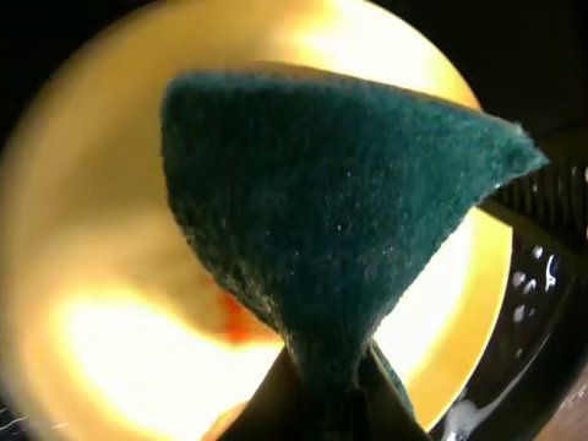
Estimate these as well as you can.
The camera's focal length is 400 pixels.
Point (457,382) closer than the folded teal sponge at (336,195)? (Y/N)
N
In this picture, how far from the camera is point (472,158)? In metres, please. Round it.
around 0.07 metres
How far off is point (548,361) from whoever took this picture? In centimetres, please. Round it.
around 20 centimetres
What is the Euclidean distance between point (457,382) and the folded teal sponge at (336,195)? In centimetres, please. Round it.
around 14 centimetres
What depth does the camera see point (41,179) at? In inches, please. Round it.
around 5 inches
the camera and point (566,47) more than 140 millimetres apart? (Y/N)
Y
